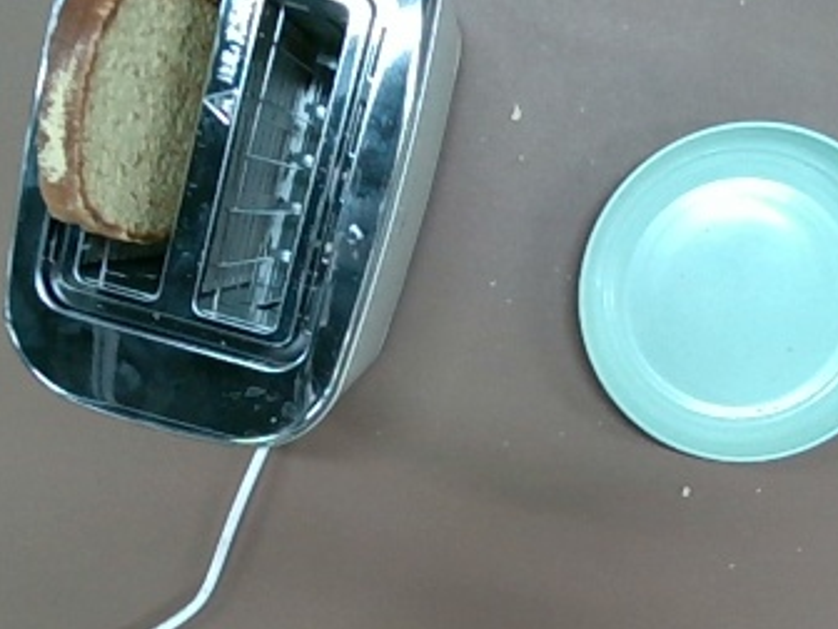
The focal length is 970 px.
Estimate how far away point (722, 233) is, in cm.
57.8
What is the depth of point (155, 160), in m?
0.412
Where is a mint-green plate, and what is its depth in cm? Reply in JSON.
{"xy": [751, 268], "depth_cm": 58.2}
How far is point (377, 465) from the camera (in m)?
0.616
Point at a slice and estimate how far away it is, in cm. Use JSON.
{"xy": [135, 28], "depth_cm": 36.7}
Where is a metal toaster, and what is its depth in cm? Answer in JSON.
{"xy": [230, 330], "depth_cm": 41.7}
